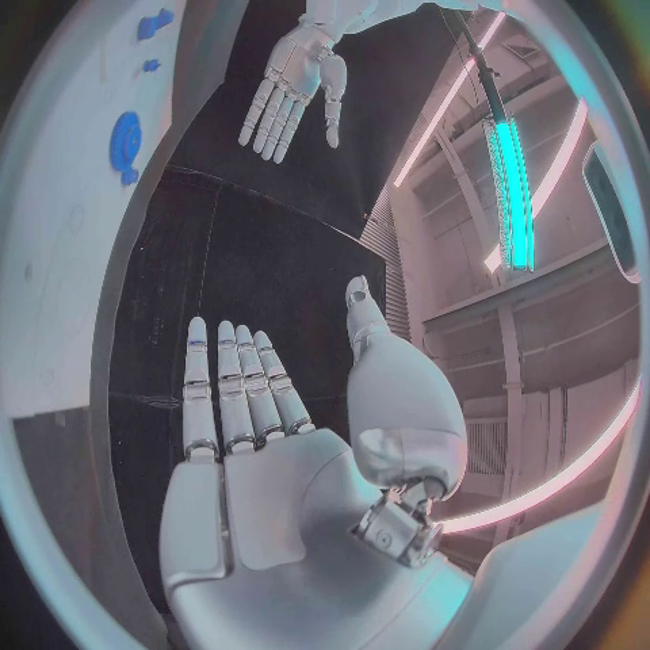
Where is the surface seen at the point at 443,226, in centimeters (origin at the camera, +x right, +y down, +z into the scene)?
(181.5, -113.4, 214.5)

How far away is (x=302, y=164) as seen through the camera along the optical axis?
2.628 ft

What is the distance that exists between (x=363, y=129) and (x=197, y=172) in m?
0.81

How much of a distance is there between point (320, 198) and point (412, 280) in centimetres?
133.5

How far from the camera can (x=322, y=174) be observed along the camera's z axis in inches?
34.58

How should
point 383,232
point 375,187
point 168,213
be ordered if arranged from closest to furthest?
point 168,213
point 375,187
point 383,232

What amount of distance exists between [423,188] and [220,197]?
300.0cm

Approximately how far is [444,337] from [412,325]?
56.1 cm

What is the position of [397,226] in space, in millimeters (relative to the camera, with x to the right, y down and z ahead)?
(884, -874, 1827)

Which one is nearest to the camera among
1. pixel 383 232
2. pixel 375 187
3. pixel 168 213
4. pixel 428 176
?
pixel 168 213

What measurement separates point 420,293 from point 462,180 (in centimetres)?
119.7

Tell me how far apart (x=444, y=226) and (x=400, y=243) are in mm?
1077

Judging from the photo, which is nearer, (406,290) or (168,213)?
(168,213)

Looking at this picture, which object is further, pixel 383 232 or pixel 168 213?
pixel 383 232

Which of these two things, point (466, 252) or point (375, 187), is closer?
point (375, 187)

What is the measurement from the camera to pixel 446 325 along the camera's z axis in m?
1.73

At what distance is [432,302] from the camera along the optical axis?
2020 mm

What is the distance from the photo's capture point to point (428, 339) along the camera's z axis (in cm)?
176.8

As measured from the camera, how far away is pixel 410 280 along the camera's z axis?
1795 mm

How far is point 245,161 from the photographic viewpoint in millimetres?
658

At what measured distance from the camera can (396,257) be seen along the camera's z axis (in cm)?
172.7

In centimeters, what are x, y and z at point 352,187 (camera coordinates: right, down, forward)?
(21.2, -67.9, 100.2)

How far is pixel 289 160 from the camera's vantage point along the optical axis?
29.94 inches
